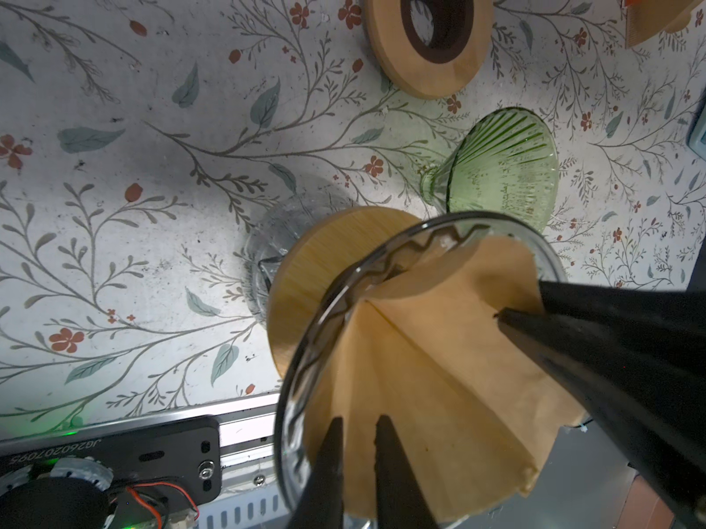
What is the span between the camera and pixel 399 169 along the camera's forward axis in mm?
248

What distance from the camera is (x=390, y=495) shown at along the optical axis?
0.064 m

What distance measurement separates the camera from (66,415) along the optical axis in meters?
0.200

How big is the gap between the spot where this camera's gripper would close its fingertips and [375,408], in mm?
26

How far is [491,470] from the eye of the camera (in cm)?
11.2

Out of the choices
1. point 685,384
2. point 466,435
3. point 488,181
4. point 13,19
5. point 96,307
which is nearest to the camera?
point 685,384

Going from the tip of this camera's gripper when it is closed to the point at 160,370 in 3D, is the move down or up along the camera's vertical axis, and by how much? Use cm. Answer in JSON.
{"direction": "down", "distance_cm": 2.0}

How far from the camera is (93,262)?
0.609 feet

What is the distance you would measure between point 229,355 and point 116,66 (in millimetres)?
184

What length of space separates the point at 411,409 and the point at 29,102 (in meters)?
0.239

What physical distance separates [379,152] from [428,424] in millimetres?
187

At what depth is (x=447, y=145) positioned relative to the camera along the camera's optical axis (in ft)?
0.853

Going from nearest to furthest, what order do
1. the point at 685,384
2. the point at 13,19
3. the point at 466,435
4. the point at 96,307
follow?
1. the point at 685,384
2. the point at 466,435
3. the point at 13,19
4. the point at 96,307

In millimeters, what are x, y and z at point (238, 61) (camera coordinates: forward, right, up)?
(188, -72, 120)

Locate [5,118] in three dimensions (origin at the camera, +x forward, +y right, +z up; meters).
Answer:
(0.157, -0.180, 0.071)

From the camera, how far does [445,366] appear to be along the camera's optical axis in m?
0.133

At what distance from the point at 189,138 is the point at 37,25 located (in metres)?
0.078

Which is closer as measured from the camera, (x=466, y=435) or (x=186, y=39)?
(x=466, y=435)

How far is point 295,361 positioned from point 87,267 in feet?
0.597

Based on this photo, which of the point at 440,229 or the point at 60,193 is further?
the point at 60,193

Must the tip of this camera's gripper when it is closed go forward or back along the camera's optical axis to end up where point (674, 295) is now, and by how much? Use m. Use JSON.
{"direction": "back", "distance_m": 0.021}

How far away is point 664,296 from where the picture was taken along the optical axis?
7.4 cm

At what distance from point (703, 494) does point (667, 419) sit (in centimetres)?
4.0

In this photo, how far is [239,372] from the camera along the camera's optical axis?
238 mm

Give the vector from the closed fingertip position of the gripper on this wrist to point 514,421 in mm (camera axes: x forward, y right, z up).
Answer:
(26, 65, -9)

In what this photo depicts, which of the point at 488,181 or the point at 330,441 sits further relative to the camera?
the point at 488,181

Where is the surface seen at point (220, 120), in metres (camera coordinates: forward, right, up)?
(0.192, -0.085, 0.086)
